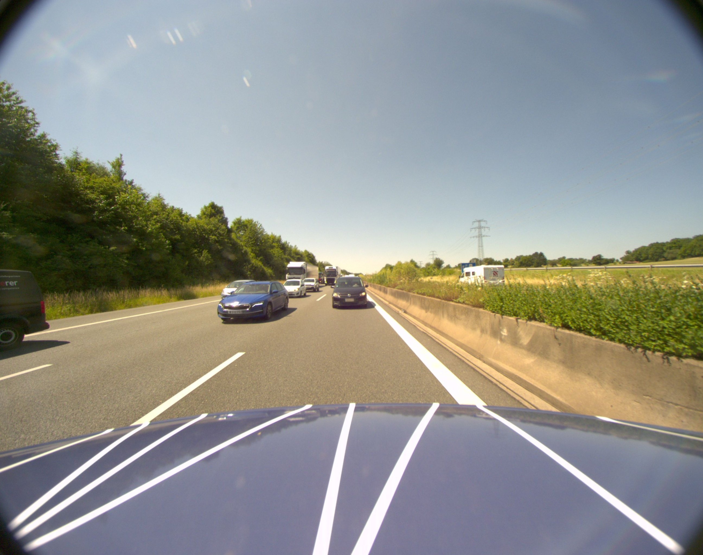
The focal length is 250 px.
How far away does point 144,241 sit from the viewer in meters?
20.3

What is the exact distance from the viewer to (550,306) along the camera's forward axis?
327 centimetres

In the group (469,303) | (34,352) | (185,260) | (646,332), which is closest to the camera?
(646,332)

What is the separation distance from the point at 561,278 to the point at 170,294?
39.5 meters

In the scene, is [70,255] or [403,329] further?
[70,255]

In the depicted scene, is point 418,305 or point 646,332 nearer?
point 646,332

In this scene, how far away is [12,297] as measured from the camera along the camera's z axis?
19.4 ft

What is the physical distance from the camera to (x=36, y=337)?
6.37m

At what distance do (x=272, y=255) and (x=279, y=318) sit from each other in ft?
161

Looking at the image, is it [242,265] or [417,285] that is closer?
[417,285]

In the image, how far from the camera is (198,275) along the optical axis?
99.6ft

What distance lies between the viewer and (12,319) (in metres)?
5.83

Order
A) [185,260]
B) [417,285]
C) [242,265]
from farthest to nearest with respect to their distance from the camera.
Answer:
[242,265] > [185,260] > [417,285]

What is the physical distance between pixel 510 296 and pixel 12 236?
69.7ft

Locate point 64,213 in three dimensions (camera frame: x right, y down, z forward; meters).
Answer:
(-19.88, -4.59, 17.04)

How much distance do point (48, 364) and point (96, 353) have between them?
770 mm

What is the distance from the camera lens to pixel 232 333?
773cm

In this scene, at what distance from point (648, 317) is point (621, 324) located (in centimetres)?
27

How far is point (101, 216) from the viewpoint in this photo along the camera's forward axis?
17798 millimetres

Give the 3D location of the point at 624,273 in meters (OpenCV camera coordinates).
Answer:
(25.87, -0.62, 23.52)

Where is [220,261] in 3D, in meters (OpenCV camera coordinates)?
(-20.45, -2.81, 38.03)

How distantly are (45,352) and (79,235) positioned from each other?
1628 centimetres

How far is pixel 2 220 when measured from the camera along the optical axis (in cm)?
1191
